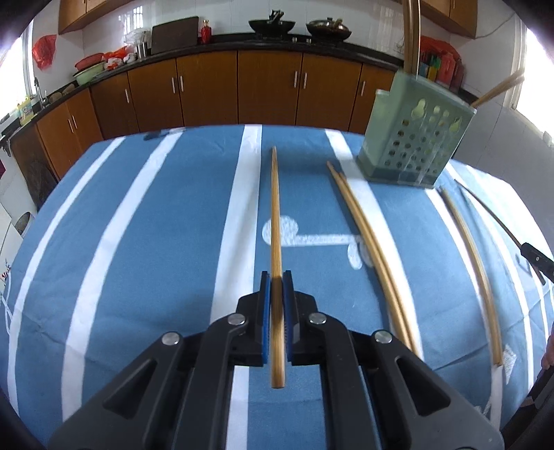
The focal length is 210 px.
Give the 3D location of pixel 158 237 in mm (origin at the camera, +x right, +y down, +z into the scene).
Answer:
(-106, 10, 171)

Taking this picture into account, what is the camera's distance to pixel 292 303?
0.08 meters

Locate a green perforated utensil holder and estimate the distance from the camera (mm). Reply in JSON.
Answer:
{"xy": [415, 142], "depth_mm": 198}

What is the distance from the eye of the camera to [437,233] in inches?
7.80

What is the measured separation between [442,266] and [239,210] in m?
0.22

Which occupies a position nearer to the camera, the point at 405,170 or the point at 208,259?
the point at 208,259

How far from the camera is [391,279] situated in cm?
15.5

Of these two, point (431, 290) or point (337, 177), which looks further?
point (337, 177)

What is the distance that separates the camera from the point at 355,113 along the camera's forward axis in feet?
4.02

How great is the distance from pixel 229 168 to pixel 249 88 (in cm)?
115.2

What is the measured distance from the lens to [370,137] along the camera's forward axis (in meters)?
0.23

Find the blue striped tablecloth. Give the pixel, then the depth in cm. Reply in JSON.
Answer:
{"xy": [155, 242], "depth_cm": 16.7}

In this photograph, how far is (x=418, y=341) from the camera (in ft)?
0.40

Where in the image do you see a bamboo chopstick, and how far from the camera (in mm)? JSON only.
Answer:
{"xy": [275, 215], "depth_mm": 165}

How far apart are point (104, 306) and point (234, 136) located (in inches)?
10.82

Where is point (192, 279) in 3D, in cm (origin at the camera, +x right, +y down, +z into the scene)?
(-6.4, 4.0, 14.9)

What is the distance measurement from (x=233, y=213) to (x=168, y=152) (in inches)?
6.33

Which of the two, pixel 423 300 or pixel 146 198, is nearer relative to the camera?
pixel 423 300

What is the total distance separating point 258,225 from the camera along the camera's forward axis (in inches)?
7.41

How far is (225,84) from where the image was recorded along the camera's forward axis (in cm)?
106.1
